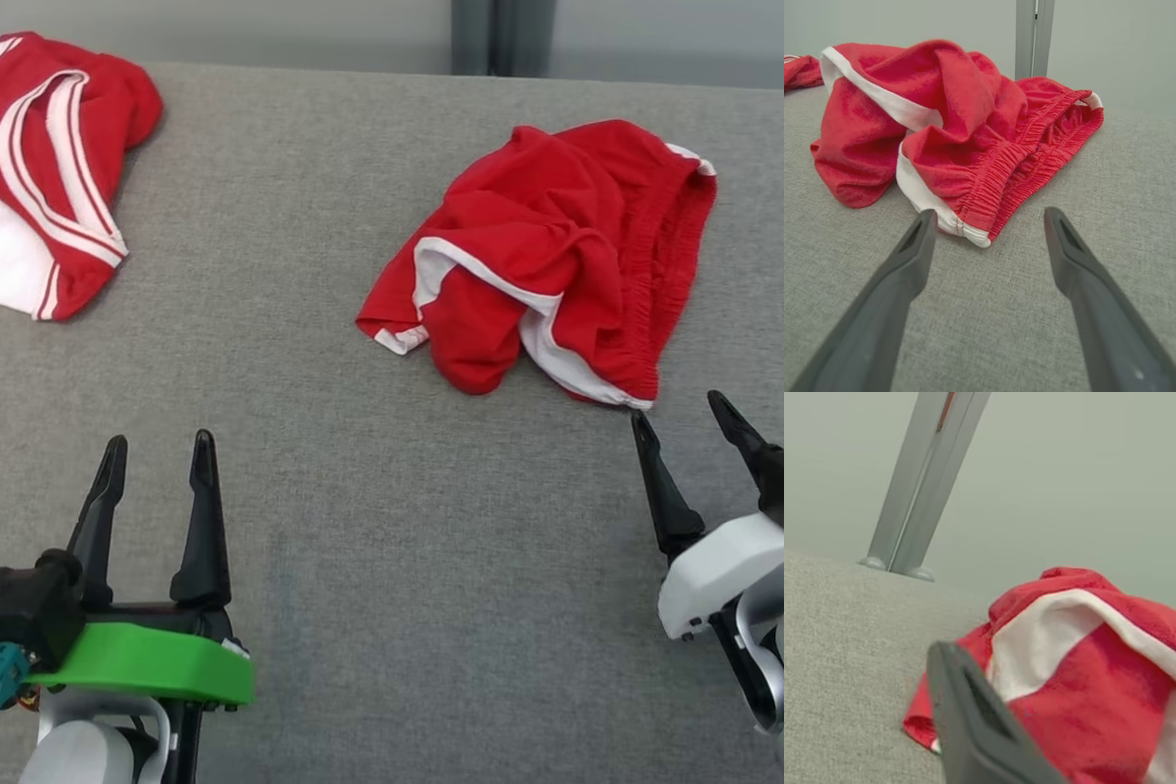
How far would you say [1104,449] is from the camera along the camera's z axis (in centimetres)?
76.7

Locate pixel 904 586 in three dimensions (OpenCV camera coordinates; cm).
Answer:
(-5.3, -0.2, 44.0)

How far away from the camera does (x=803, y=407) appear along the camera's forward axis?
2.193 feet

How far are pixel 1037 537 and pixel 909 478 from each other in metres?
0.177

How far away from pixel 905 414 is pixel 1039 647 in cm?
48.4

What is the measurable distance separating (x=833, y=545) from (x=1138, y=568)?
38.5 centimetres

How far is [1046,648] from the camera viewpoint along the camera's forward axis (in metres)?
0.283

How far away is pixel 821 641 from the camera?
32.5 centimetres

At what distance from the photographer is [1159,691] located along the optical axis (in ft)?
0.924

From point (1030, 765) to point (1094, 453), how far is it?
0.716m

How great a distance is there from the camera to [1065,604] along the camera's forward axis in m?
0.278

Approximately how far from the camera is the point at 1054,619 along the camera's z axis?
281 millimetres

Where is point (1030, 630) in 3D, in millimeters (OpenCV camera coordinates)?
(21, 19, 284)

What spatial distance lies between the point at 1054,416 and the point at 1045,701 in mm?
517

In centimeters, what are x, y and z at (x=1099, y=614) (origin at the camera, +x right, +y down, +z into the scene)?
(4.7, 1.1, 27.7)

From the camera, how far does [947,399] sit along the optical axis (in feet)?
2.302

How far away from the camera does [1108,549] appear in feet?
2.725

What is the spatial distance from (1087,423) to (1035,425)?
5.6 centimetres
